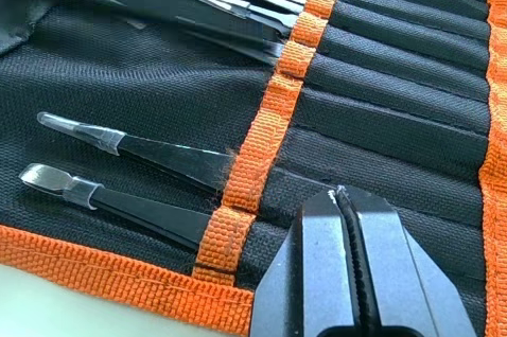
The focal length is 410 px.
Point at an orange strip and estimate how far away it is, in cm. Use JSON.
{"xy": [100, 273], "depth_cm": 9.7}
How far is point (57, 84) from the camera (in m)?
0.119
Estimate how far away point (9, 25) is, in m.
0.128
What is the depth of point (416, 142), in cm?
12.7
